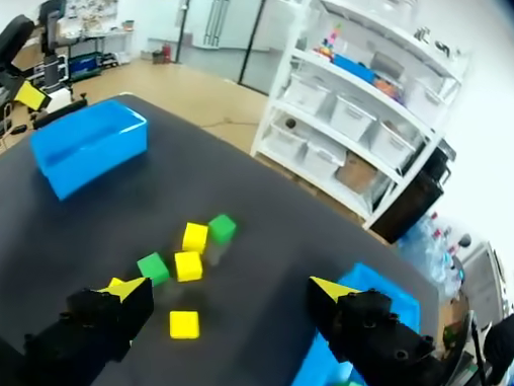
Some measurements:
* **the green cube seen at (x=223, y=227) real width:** 38 mm
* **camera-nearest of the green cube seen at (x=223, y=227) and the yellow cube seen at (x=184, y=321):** The yellow cube
